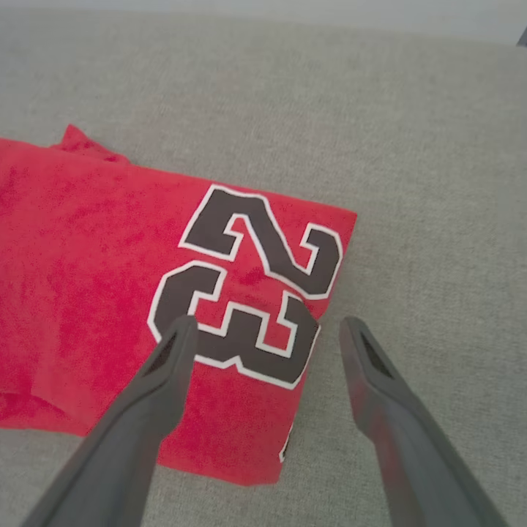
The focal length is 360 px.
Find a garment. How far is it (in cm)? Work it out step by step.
Location: (86, 246)
Edges: (77, 433), (156, 170)
Apparent span = √((156 - 77)² + (433 - 170)²) = 275 px
Real span ≈ 14.9 cm
Distance = focal length · real span / apparent span = 360 · 14.9 / 275 = 19.5 cm
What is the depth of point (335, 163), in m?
0.246
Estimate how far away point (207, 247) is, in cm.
17.9
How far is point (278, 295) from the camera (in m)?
0.173
